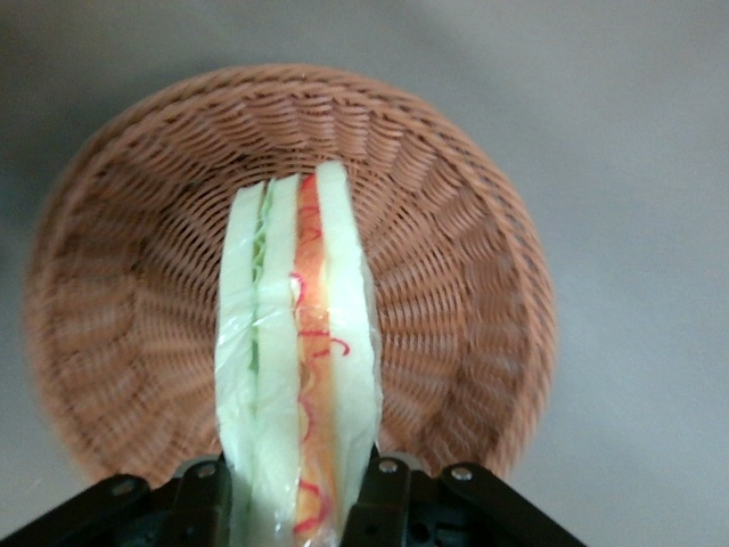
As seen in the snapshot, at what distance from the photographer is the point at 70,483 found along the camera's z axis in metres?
0.317

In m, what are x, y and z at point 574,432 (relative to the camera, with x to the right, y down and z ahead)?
(0.145, 0.107, 0.308)

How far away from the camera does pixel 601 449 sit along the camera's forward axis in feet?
1.017

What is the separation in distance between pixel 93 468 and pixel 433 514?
0.242 metres

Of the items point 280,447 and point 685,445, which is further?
point 685,445

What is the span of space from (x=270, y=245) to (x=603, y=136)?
0.765 ft

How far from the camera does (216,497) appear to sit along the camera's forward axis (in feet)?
0.343

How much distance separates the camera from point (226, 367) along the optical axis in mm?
127

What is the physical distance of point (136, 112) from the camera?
0.717 feet

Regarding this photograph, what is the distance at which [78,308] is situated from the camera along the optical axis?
25.5cm

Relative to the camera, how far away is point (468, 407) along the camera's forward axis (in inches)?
10.79

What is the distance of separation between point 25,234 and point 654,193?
0.405 metres

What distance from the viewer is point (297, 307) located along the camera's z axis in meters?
0.132

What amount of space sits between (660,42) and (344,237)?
253 mm

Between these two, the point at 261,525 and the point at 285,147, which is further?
the point at 285,147

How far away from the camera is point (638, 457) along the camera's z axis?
311 millimetres

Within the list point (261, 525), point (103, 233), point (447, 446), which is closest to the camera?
point (261, 525)

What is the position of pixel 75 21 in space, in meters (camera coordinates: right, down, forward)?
(-0.174, -0.154, 0.262)

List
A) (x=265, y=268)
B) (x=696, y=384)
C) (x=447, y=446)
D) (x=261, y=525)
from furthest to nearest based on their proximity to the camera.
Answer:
(x=696, y=384), (x=447, y=446), (x=265, y=268), (x=261, y=525)

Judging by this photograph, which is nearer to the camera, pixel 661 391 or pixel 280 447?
pixel 280 447

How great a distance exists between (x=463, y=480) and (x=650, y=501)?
0.983 ft

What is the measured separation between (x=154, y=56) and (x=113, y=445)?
0.775 ft

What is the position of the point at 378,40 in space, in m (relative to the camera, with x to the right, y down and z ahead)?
(0.007, -0.143, 0.263)
